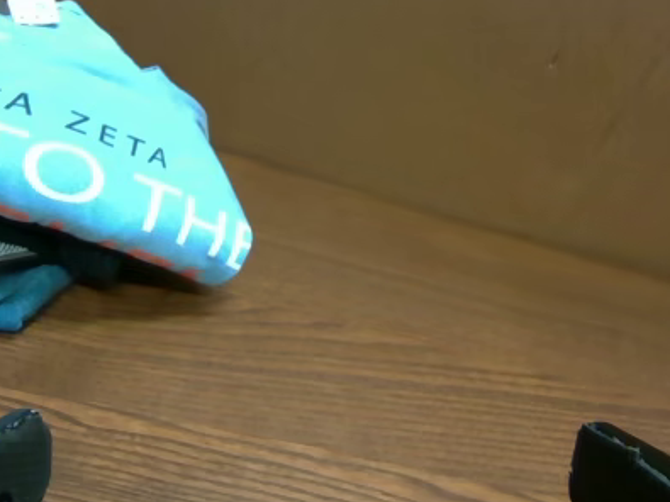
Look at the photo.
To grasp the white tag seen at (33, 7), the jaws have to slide left.
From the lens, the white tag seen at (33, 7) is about 33.8cm away.
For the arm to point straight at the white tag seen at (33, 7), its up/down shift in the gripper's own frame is 5.6cm up.
